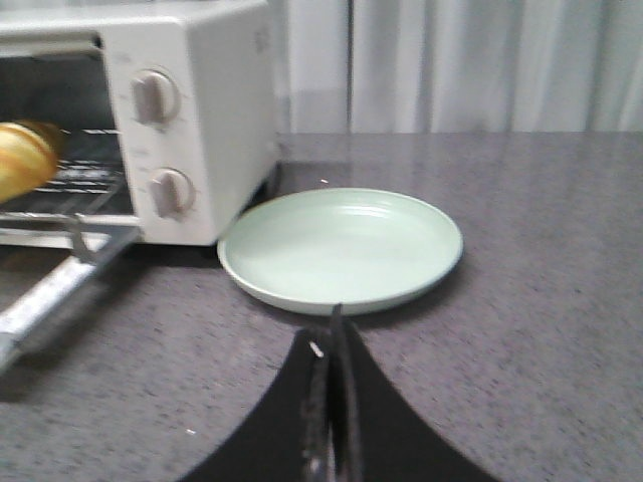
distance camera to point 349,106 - 0.752 metres
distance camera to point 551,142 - 0.673 metres
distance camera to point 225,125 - 0.408 metres
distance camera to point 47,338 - 0.353 metres
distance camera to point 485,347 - 0.322 metres
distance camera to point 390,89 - 0.729 metres
